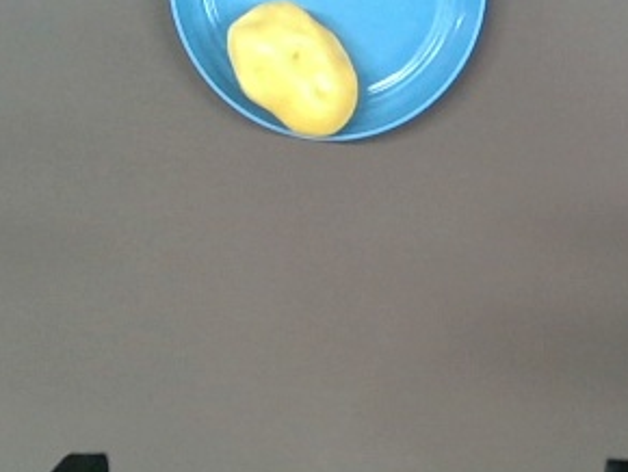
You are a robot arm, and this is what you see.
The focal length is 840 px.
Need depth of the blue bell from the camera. Can't see any blue bell.
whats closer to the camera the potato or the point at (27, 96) The potato.
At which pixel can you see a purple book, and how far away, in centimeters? Not in this picture.
